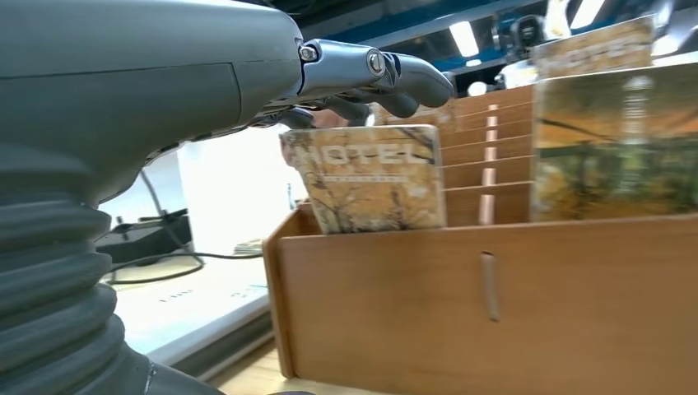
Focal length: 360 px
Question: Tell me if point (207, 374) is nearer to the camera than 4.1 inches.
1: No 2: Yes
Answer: 1

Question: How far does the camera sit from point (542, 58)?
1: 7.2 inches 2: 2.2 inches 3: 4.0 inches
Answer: 1

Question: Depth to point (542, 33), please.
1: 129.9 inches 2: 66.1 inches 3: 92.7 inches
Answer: 2

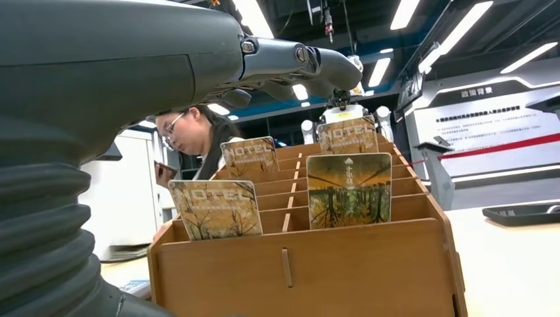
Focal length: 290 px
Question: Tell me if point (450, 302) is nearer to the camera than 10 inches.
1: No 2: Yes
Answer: 2

